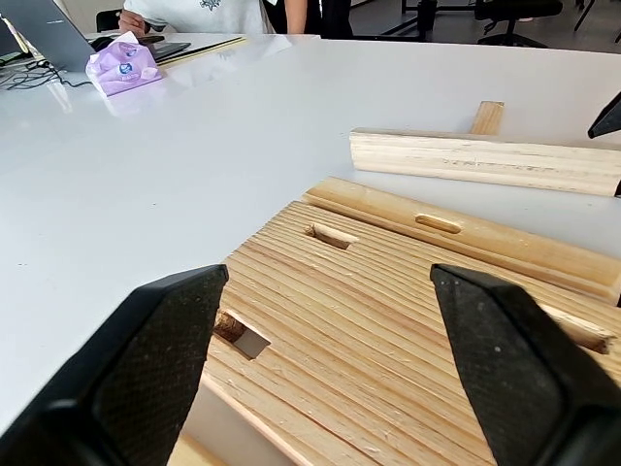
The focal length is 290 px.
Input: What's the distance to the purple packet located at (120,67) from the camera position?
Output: About 56.6 centimetres
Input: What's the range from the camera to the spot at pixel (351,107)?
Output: About 40.4 centimetres
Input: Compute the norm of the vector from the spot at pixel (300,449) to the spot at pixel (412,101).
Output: About 41.5 centimetres
